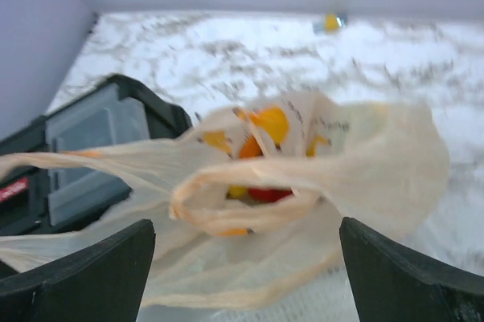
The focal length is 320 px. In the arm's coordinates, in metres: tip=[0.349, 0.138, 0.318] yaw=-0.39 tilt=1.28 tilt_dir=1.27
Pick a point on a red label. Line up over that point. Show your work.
Red label: pixel (20, 185)
Where the gripper would land: (323, 281)
Gap right in the image ≈ -0.308 m
Gap up in the image ≈ 0.098 m
Image right, in the arm's axes = (cos(yaw), sin(yaw)) = (cos(-0.39), sin(-0.39)) = (0.925, -0.380)
Image up, in the arm's axes = (-sin(yaw), cos(yaw)) = (0.380, 0.925)
Move = gap right × image right + gap up × image up = -0.308 × (0.925, -0.380) + 0.098 × (0.380, 0.925) = (-0.248, 0.208) m
Target = tip + move = (0.349, 0.138) + (-0.248, 0.208) = (0.101, 0.346) m
Length of the move = √((-0.248)² + 0.208²) = 0.324 m
Lined up to begin with (within 0.02 m)? 0.324 ≥ 0.02, so no
